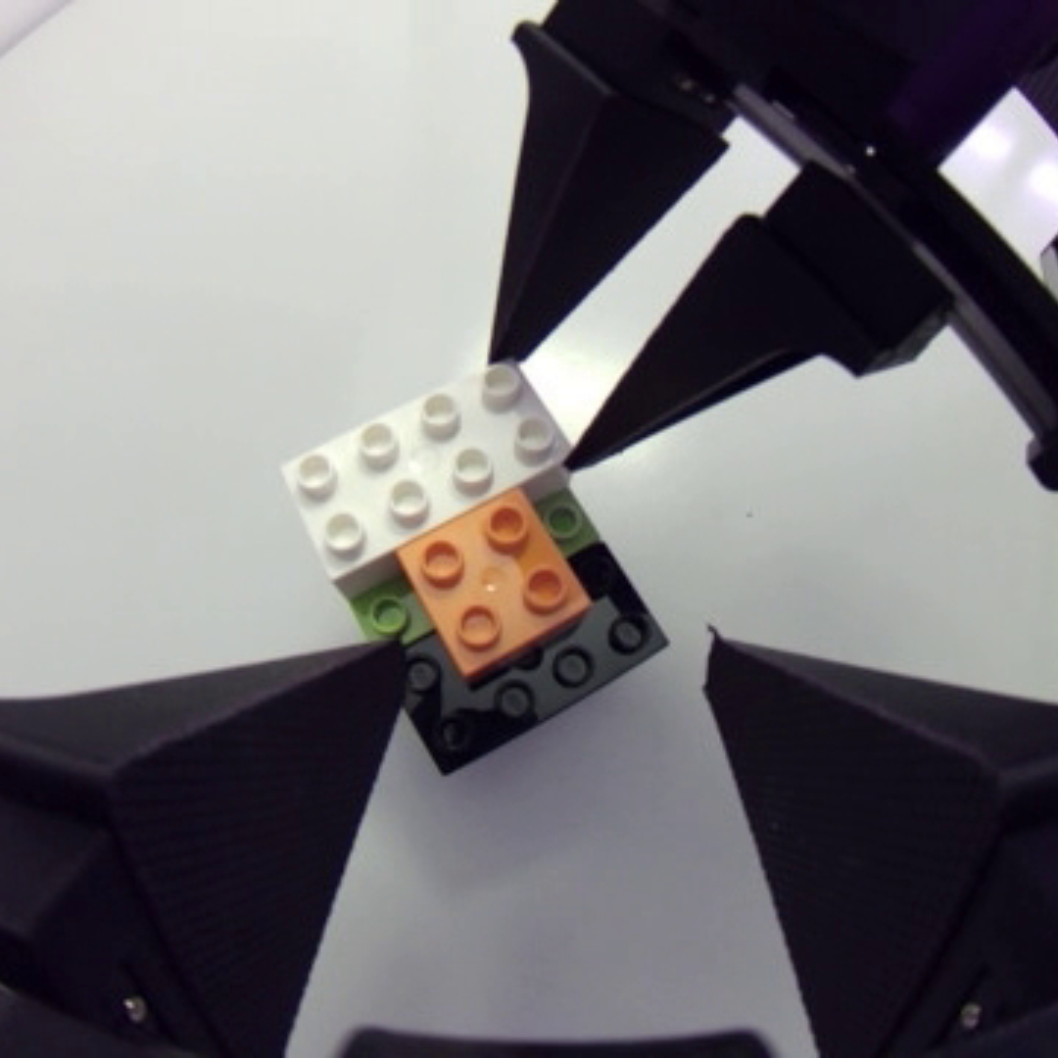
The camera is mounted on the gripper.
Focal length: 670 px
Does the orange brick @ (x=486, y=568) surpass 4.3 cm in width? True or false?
false
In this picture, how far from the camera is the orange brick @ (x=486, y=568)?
14.0 cm
